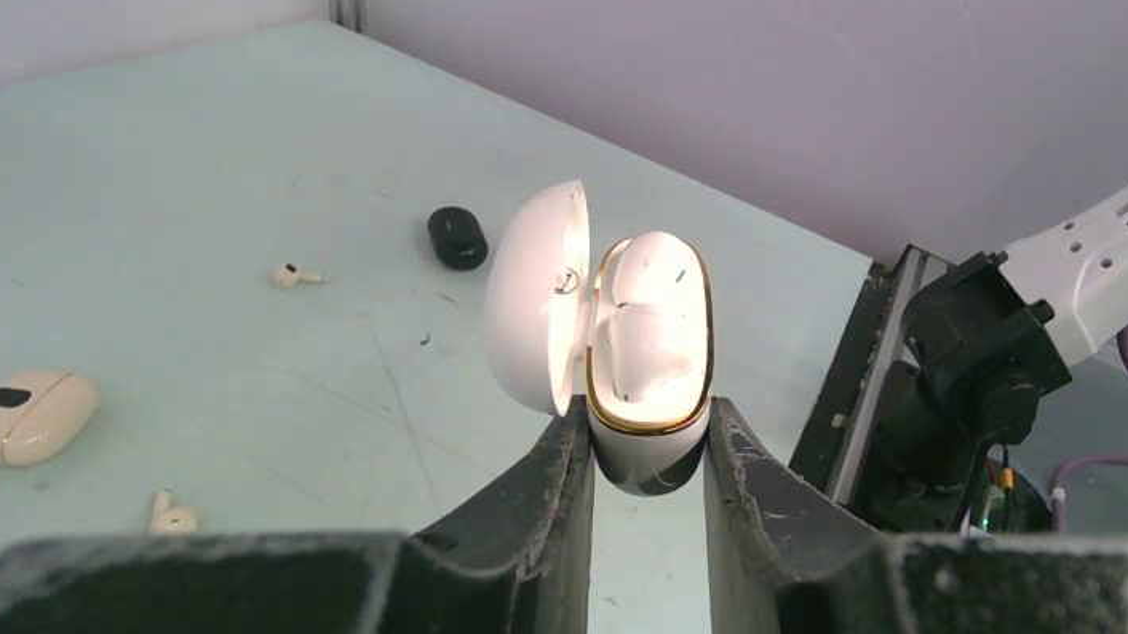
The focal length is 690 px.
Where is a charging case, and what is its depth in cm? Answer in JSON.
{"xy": [619, 318], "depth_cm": 12.1}
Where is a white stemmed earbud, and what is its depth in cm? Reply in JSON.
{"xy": [176, 518], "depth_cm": 32.3}
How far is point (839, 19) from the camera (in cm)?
63.1
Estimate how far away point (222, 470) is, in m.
0.355
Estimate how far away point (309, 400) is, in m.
0.401
